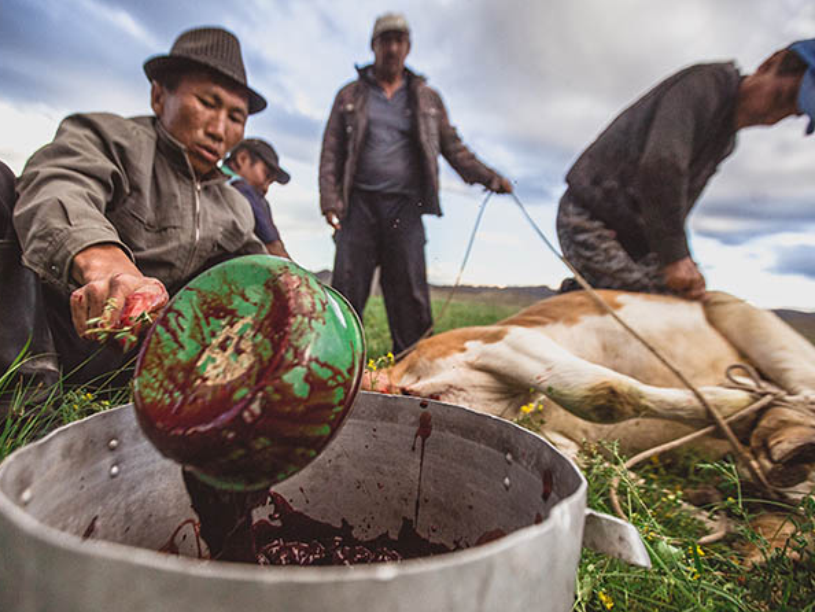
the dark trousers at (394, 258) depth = 8.6 ft
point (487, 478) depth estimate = 3.1 ft
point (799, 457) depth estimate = 5.0 ft
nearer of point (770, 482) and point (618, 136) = Point (770, 482)
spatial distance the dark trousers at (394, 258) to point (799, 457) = 5.3 ft
